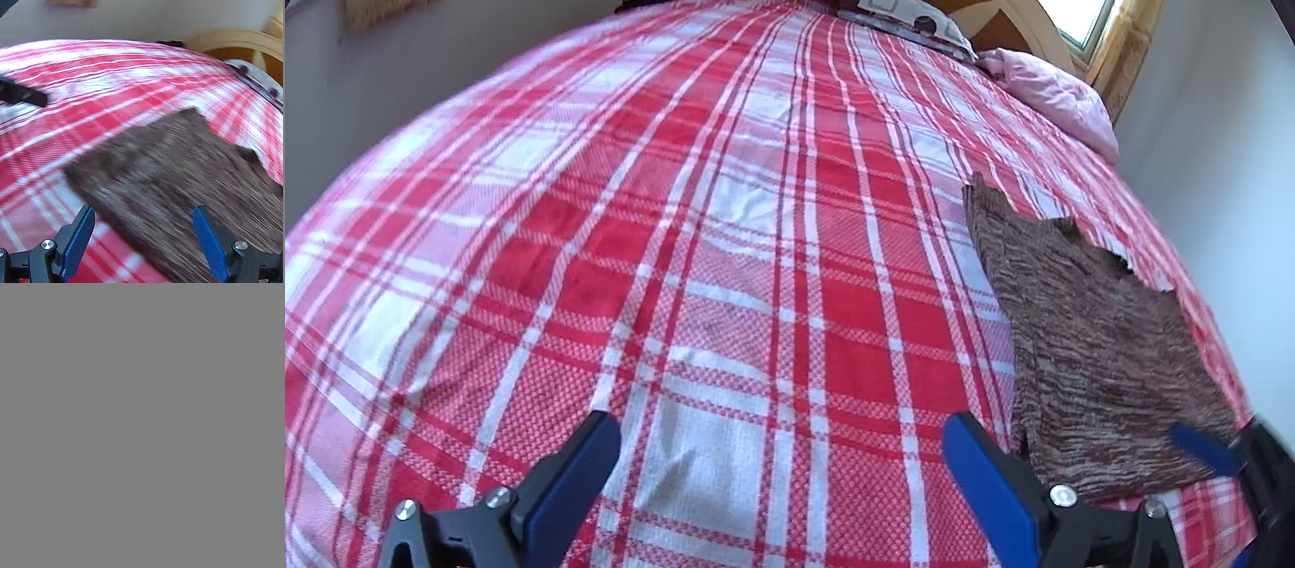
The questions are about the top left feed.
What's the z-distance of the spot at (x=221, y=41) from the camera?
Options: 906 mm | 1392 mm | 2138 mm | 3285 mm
1392 mm
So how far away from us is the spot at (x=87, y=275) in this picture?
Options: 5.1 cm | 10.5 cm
10.5 cm
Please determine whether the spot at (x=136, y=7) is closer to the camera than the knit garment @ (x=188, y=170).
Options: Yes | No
No
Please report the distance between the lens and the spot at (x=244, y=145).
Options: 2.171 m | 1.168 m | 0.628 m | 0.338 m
0.338 m
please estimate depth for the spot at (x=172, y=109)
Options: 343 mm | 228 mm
343 mm
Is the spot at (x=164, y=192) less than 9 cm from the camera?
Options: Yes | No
No
